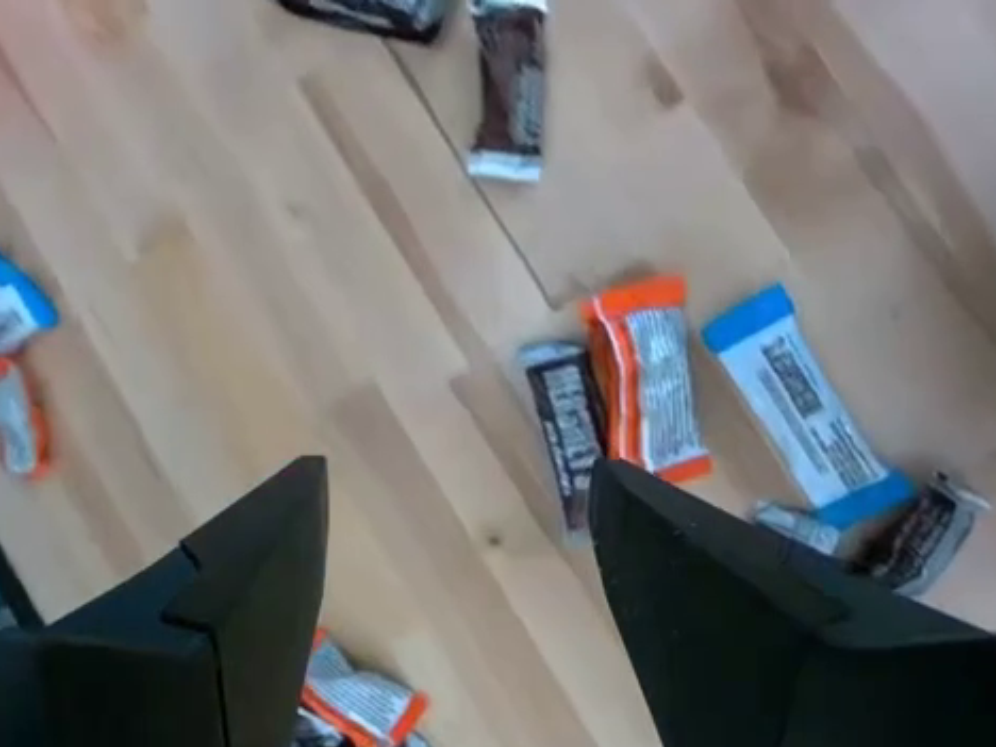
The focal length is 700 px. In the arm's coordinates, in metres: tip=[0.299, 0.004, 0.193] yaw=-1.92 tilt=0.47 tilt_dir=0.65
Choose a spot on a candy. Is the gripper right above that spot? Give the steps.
Candy: at (650, 394)
Going straight down, the gripper lands at: (618, 380)
Gap right in the image ≈ 0.012 m
Gap up in the image ≈ -0.005 m
Image right, in the arm's axes = (cos(yaw), sin(yaw)) = (cos(-1.92), sin(-1.92)) = (-0.342, -0.940)
Image up, in the arm's axes = (-sin(yaw), cos(yaw)) = (0.940, -0.342)
Move = gap right * image right + gap up * image up = 0.012 * (-0.342, -0.940) + (-0.005) * (0.940, -0.342) = (-0.009, -0.010) m
Goal = tip + move = (0.299, 0.004) + (-0.009, -0.010) = (0.290, -0.006) m
Length of the move = sqrt((-0.009)^2 + (-0.010)^2) = 0.013 m
Lined up (within 0.02 m)? 0.013 < 0.02, so yes
